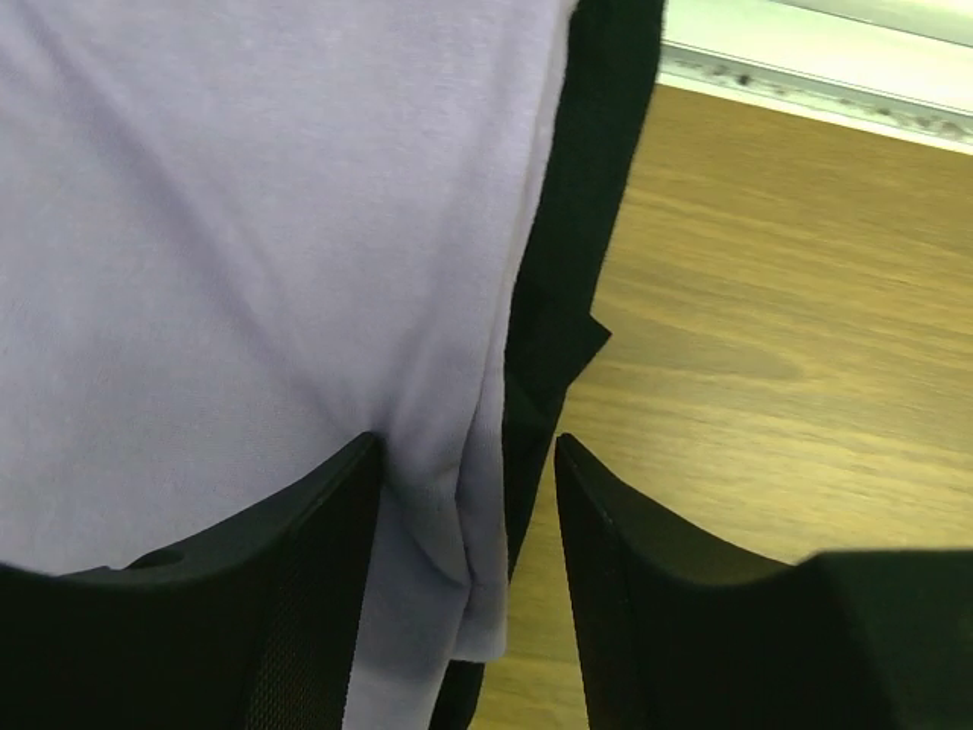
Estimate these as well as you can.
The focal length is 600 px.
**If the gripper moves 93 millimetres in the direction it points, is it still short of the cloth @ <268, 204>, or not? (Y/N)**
N

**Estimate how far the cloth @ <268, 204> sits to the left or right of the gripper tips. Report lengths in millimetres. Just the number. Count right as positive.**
-47

